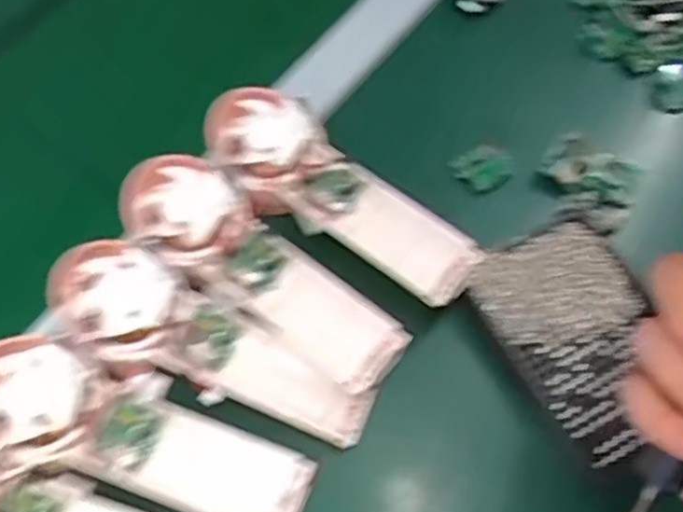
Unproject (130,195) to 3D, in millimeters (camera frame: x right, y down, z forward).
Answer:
(-122, -35, 404)

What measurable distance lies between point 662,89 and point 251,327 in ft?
1.06

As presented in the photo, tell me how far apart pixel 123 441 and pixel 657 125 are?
41.1 centimetres

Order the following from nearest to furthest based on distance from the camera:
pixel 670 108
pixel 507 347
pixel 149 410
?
pixel 149 410 < pixel 507 347 < pixel 670 108

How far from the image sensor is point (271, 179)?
425 millimetres

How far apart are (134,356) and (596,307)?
25.7cm

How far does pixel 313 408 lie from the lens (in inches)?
14.89

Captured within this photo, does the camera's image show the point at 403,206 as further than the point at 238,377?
Yes

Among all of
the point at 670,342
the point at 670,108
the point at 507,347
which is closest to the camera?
the point at 670,342

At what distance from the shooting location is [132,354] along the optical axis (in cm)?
37.3

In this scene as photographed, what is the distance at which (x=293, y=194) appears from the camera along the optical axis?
417 millimetres

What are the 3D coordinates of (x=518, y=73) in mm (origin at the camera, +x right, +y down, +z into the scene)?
(128, -133, 529)

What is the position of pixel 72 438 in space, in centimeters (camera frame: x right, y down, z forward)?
(-13.9, 9.4, 35.8)

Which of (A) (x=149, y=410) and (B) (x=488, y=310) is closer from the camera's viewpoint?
(A) (x=149, y=410)

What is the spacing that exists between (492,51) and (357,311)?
24.8cm

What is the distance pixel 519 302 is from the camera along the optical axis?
1.330 ft

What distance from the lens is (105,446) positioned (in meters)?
0.36

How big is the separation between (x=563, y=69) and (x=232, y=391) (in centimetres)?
33.0

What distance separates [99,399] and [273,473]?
99mm

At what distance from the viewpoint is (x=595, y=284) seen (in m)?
0.41

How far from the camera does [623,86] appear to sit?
0.51 meters

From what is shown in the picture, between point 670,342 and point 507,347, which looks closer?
point 670,342

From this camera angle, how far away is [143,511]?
0.34 metres
